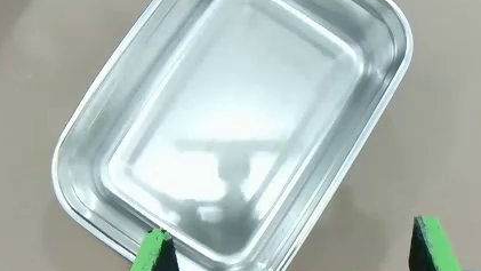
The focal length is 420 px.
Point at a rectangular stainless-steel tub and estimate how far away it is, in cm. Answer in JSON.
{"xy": [234, 105], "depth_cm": 25.2}
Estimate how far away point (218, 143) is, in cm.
24.9
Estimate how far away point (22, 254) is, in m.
0.23
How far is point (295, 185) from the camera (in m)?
0.25
